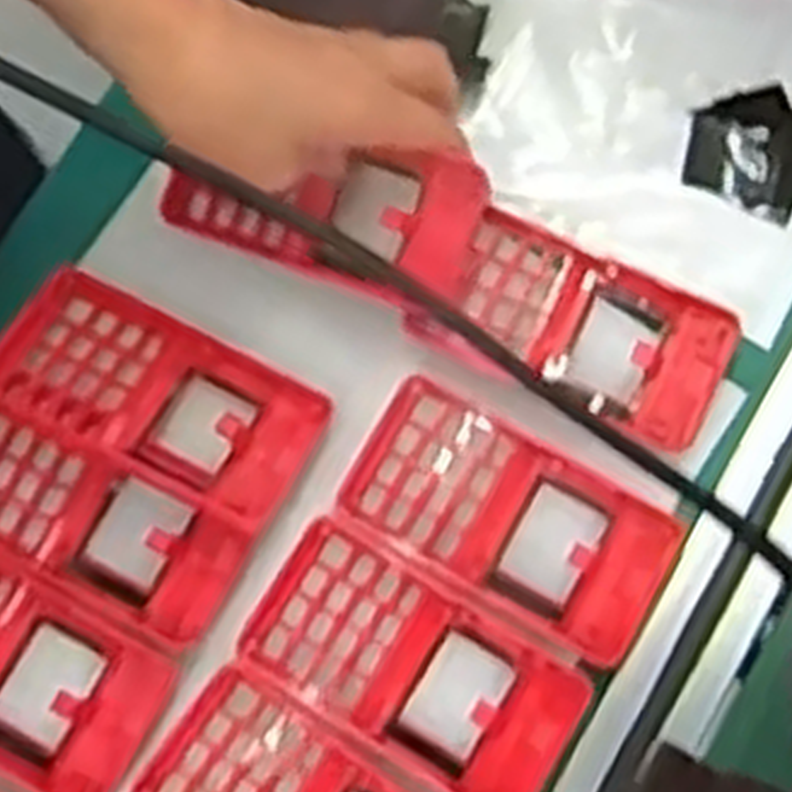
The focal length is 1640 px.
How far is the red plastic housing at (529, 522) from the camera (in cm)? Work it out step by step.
Opposite edges: (365, 441), (651, 605)
Physical size ≈ 12.5 cm
Apparent size = √((651 - 365)² + (605 - 441)²) = 330 px
Distance from the camera = focal length × physical size / apparent size = 1640 × 12.5 / 330 = 62.1 cm
